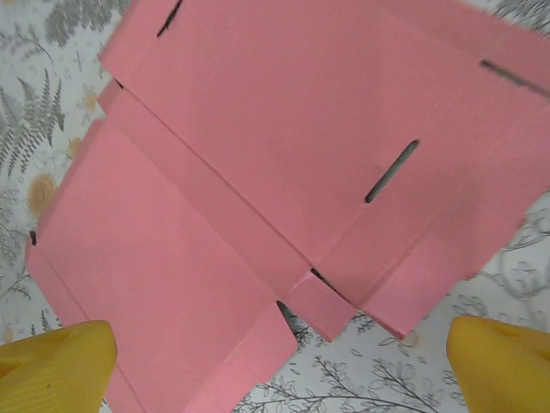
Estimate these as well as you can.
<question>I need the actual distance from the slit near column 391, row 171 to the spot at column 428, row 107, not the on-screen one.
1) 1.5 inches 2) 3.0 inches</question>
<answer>1)</answer>
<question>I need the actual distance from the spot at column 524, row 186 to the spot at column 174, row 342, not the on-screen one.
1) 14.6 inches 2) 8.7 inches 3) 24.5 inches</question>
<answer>2)</answer>
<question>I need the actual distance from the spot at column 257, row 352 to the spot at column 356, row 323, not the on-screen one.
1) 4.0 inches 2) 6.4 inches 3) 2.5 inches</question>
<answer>3)</answer>
